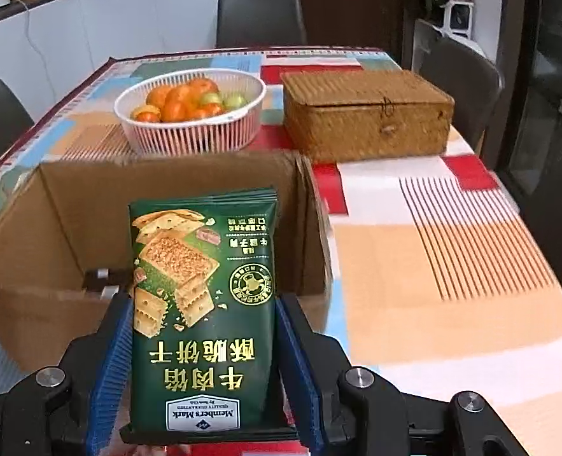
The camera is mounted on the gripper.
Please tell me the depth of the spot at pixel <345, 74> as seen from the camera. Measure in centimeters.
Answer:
62.5 cm
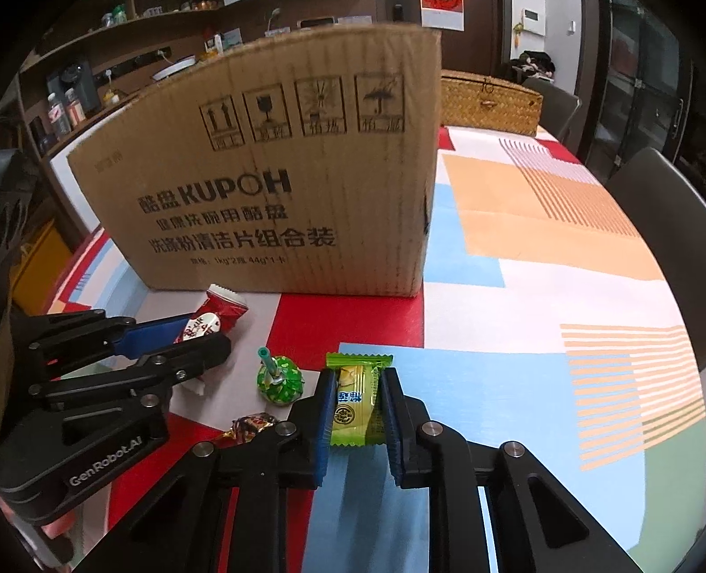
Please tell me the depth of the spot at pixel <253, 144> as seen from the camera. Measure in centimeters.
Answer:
9.8 cm
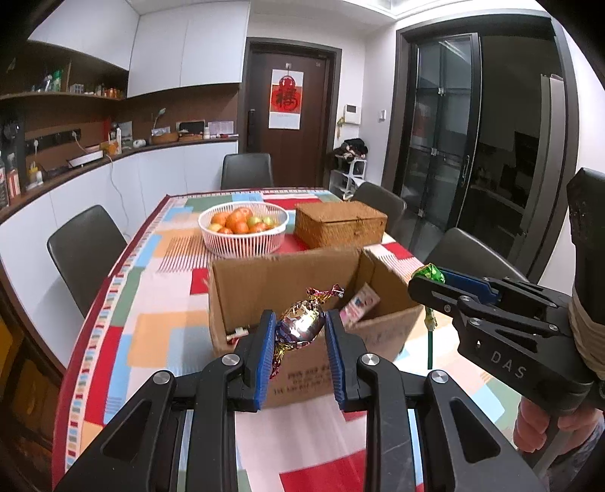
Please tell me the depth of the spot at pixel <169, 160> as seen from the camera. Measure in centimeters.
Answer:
159.4 cm
